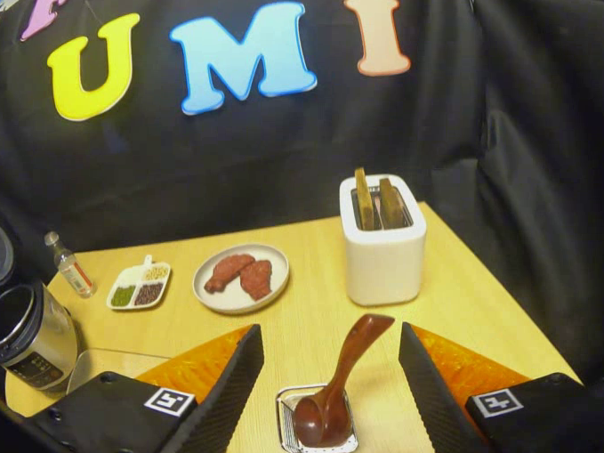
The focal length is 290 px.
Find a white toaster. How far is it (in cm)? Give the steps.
Location: (382, 254)
Opposite edges: (345, 239), (426, 232)
Span in the image = √((426 - 345)² + (239 - 232)²) = 81 px
Actual span ≈ 11.3 cm
Distance = focal length × actual span / span in the image = 290 × 11.3 / 81 = 40.5 cm
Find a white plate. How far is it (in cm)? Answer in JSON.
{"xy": [236, 303], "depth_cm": 48.1}
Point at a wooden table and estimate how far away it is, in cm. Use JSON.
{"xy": [456, 275], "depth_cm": 48.7}
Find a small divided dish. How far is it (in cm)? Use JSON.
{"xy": [139, 285], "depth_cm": 52.3}
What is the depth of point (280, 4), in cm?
54.9
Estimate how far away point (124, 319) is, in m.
0.438
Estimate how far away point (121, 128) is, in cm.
57.7
